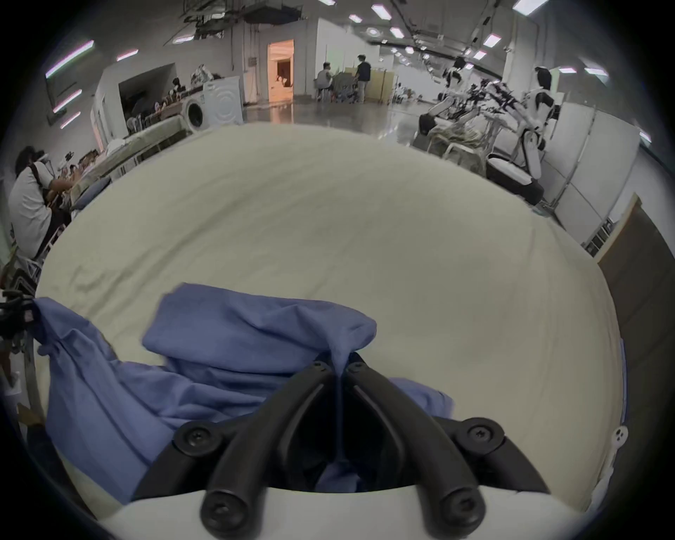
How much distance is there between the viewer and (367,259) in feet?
0.742

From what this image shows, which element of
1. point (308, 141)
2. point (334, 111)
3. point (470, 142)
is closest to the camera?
point (308, 141)

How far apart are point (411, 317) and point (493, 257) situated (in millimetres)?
196

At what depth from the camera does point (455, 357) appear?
6.33 inches

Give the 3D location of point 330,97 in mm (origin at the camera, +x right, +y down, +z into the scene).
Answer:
(-197, -5274, 4635)

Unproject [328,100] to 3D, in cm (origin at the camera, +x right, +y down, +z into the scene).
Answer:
(-27.4, -522.2, 471.6)

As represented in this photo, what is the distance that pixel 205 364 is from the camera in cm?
11.8

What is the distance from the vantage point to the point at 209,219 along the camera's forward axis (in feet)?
0.838

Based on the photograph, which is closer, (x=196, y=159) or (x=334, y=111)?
(x=196, y=159)

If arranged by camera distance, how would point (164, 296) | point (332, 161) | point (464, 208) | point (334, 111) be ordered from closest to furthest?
1. point (164, 296)
2. point (464, 208)
3. point (332, 161)
4. point (334, 111)

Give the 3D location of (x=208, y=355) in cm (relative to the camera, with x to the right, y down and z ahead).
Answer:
(-9.6, 6.3, 12.0)

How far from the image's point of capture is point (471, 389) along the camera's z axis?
0.140 metres

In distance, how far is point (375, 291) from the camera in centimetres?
20.2

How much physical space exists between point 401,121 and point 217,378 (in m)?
5.039

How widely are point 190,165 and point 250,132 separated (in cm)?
31.9

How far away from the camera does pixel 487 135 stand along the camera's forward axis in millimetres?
2515

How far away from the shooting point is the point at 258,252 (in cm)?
22.2

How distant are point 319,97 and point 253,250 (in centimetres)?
701.1

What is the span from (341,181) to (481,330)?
1.032 ft

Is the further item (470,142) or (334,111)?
(334,111)

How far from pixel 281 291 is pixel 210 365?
0.320 feet

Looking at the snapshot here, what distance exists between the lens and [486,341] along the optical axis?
17.0 cm

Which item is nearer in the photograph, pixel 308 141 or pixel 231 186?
pixel 231 186
